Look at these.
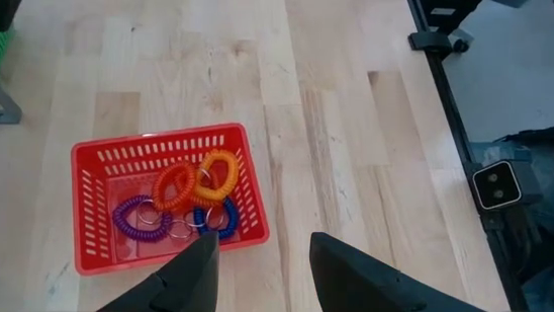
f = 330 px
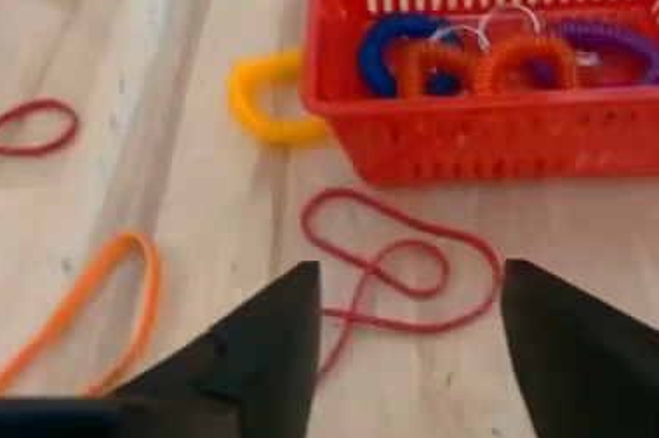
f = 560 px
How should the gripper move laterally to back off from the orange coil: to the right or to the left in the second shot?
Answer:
Left
